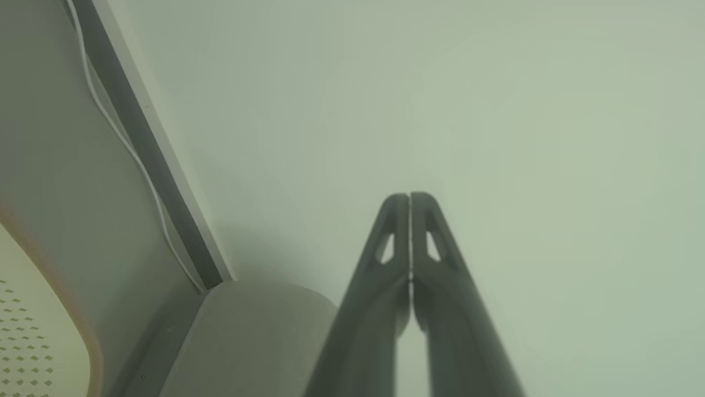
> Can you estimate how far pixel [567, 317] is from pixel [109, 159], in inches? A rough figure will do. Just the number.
36
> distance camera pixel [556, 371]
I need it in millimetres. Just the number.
1003
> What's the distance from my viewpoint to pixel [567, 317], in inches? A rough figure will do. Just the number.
35
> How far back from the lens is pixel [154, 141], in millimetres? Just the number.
781
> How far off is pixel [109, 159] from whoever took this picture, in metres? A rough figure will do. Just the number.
0.73
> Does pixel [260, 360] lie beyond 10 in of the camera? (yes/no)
yes
